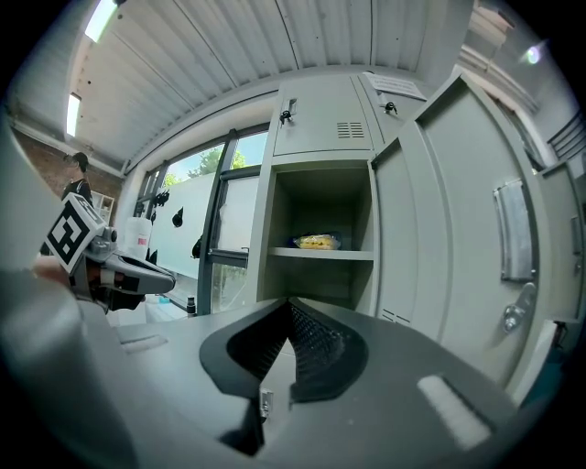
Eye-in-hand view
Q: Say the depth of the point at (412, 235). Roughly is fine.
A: It's about 0.17 m away.
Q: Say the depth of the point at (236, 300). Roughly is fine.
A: It's about 1.14 m away.
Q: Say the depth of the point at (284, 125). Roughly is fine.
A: It's about 0.36 m away.
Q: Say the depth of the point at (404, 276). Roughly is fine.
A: It's about 0.18 m away.
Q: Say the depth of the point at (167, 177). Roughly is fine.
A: It's about 1.83 m away.
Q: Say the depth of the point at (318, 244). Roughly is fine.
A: It's about 0.34 m away.
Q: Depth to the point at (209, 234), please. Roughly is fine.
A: About 1.21 m from the camera.
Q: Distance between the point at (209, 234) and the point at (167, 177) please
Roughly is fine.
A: That's roughly 1.79 m.
